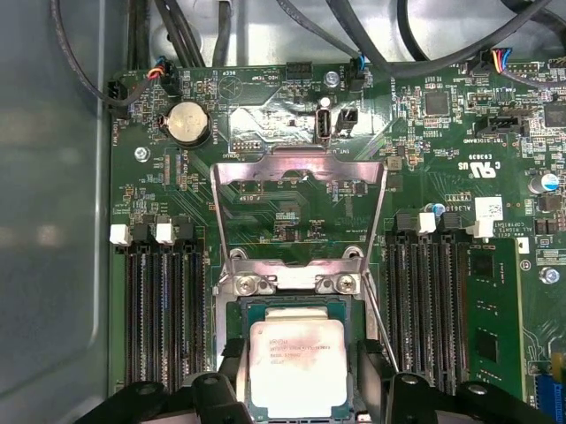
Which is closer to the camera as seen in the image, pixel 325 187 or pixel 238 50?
pixel 325 187

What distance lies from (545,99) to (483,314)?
112mm

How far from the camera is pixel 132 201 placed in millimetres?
172

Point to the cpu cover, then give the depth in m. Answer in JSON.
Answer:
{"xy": [301, 169], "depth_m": 0.168}

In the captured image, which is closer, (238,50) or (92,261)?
(92,261)

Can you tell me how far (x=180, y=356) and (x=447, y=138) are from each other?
0.166m

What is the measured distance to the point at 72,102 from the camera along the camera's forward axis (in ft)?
0.484

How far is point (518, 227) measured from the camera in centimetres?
16.7

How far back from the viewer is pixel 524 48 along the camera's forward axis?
18.4 centimetres

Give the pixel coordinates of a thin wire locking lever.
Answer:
(386,341)

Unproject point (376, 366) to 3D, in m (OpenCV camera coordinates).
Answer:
(0.033, 0.052, 0.121)

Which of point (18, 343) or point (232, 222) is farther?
point (232, 222)

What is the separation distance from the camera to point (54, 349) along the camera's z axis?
134 mm

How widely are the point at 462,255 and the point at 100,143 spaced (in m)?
0.179

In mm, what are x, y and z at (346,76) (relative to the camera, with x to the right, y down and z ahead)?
(32, -69, 174)

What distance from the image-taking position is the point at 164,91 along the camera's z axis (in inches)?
6.92

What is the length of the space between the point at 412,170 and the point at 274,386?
0.120m

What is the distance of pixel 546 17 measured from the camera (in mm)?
168

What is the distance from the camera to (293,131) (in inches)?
6.82
